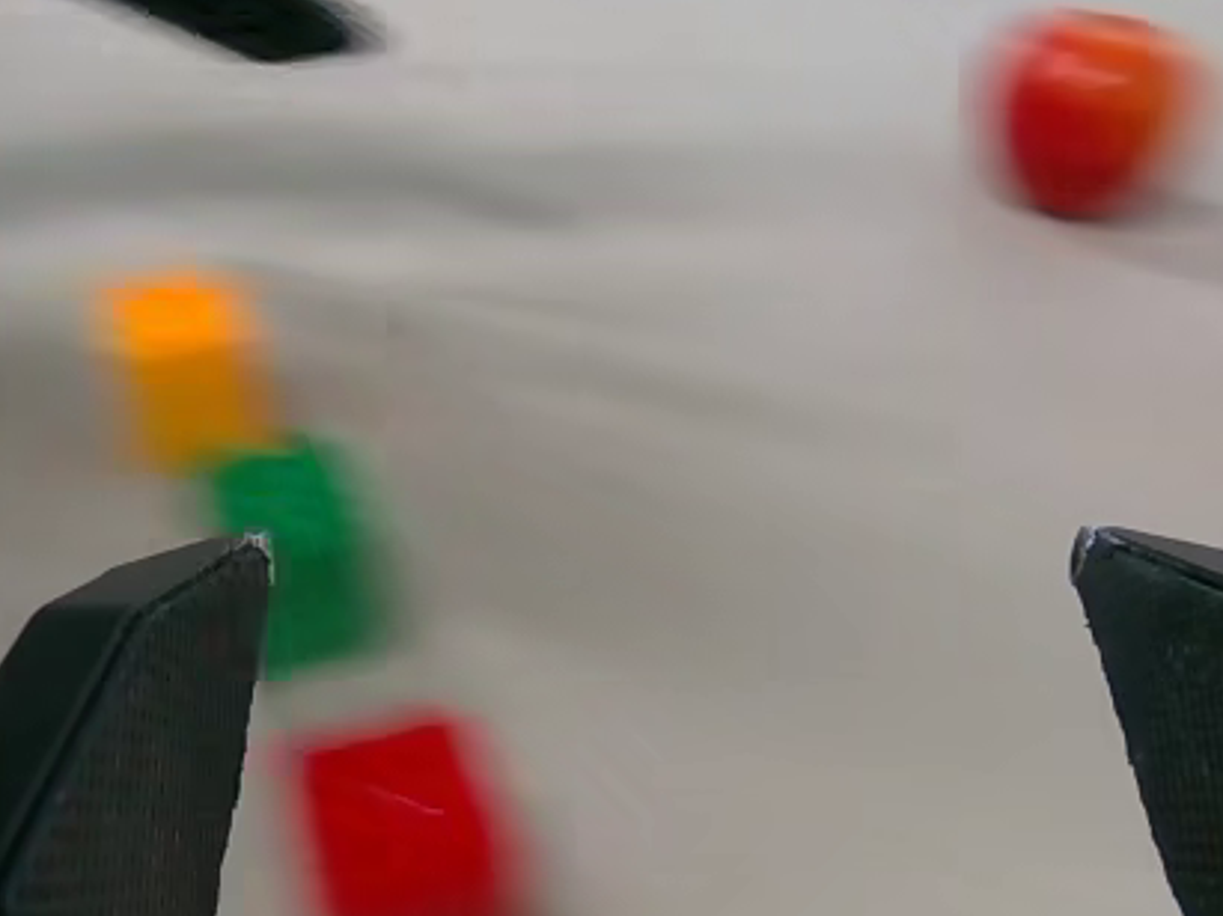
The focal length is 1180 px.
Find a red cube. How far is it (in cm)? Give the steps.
Location: (415, 872)
Endpoints: (312, 882), (508, 843)
Span in the image = √((508 - 312)² + (882 - 843)²) = 200 px
Real span ≈ 2.8 cm
Depth = focal length × real span / span in the image = 1180 × 2.8 / 200 = 16.5 cm
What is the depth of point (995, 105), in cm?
42.4
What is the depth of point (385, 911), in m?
0.161
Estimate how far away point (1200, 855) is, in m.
0.083
